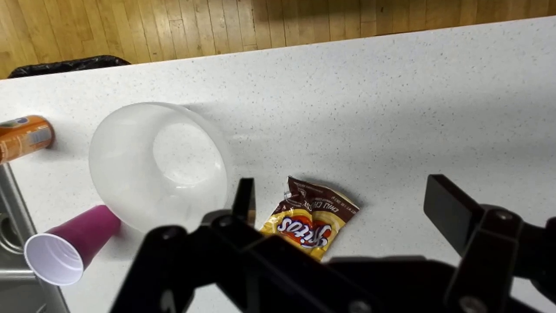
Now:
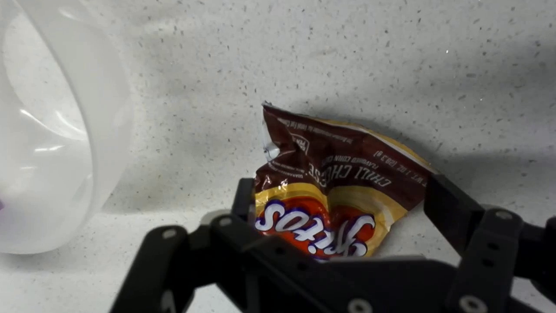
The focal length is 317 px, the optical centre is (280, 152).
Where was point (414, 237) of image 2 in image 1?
[349, 237]
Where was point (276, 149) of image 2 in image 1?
[290, 193]
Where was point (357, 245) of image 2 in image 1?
[323, 239]
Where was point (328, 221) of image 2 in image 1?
[311, 226]
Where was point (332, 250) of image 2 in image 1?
[312, 240]
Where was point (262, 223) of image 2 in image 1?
[280, 227]
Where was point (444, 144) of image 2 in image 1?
[360, 194]
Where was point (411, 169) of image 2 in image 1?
[346, 204]
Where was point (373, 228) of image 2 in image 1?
[330, 231]
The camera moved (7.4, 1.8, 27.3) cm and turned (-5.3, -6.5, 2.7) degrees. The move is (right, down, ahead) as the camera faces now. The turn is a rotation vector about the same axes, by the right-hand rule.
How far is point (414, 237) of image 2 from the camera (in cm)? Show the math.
Same point in image 1: (349, 237)
Lens distortion: small
Corrected for the turn = (349, 237) rotated by (5.3, 6.5, -2.7) degrees = (389, 204)
Disparity in y = 204 - 237 = -33 px
Pixels from centre = 204 - 152 = 52 px
Depth = (focal length * move down - pixels from centre * move ahead) / disparity = (317 * 1.8 - 52 * 27.3) / (-33) = (570.6 - 1419.6) / (-33) = -849 / (-33) = 25.7 cm
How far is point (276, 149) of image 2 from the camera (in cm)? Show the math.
Same point in image 1: (290, 193)
Lens distortion: small
Corrected for the turn = (290, 193) rotated by (5.3, 6.5, -2.7) degrees = (327, 162)
Disparity in x = 327 - 276 = 51 px
Pixels from centre = 327 - 280 = 47 px
Depth = (focal length * move right - pixels from centre * move ahead) / disparity = (317 * 7.4 - 47 * 27.3) / 51 = (2345.8 - 1283.1) / 51 = 1062.7 / 51 = 20.8 cm
